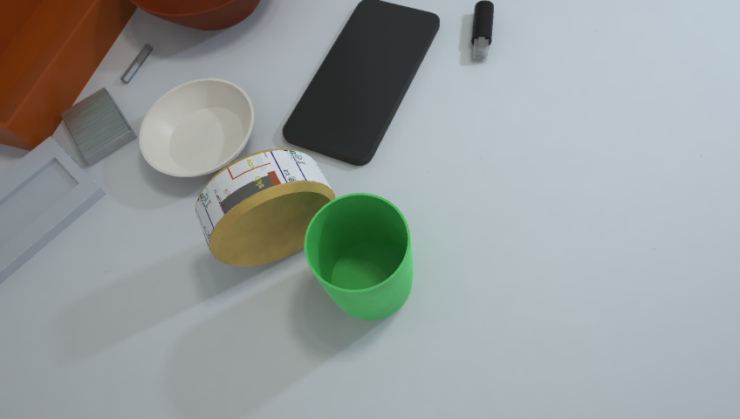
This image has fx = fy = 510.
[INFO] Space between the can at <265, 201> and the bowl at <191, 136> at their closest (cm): 4.5
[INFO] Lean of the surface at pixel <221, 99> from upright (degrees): 39
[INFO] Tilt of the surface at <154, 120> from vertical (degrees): 30
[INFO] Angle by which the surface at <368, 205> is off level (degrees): 90
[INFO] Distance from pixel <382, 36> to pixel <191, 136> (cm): 17.9
